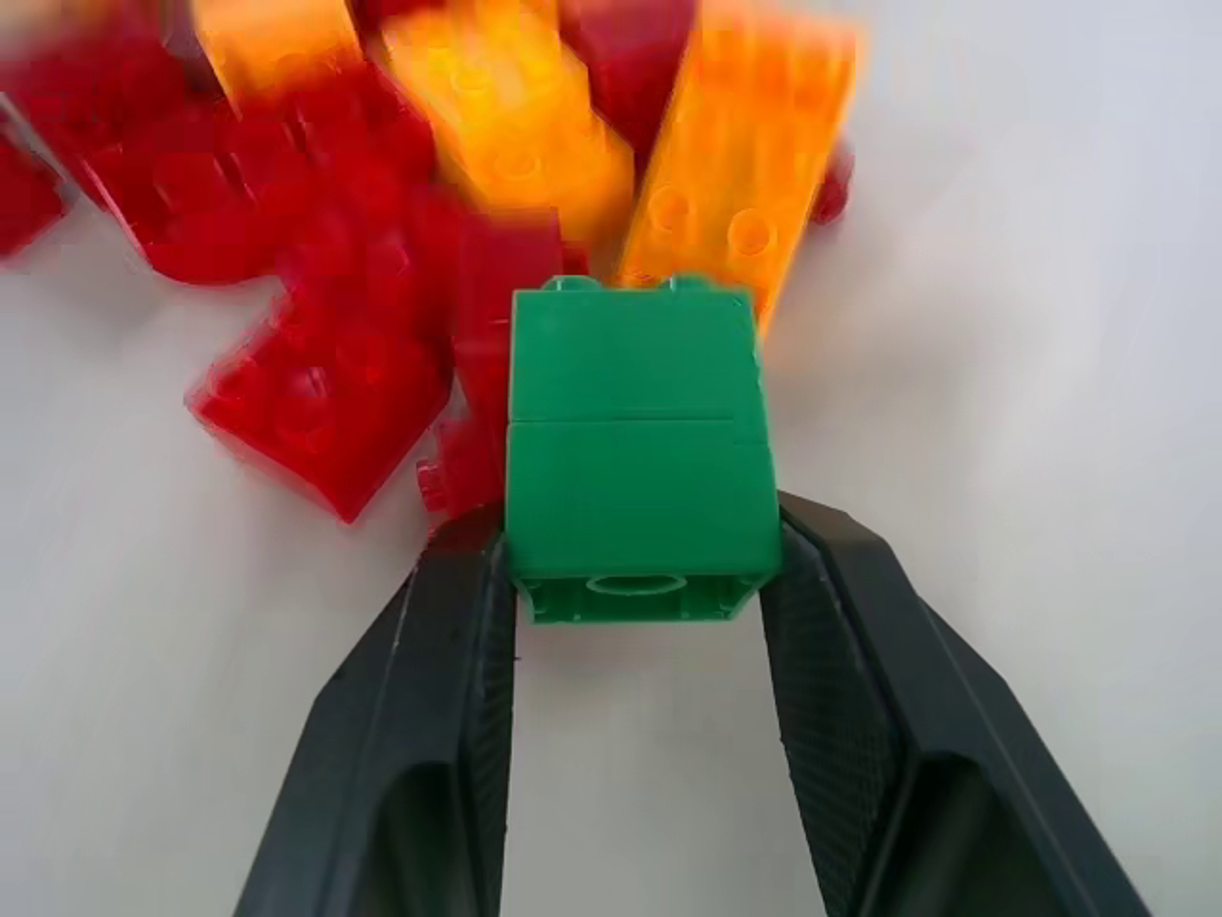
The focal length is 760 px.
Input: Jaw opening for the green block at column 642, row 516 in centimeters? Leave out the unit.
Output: 3.0
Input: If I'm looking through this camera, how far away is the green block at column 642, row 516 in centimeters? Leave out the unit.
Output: 8.3
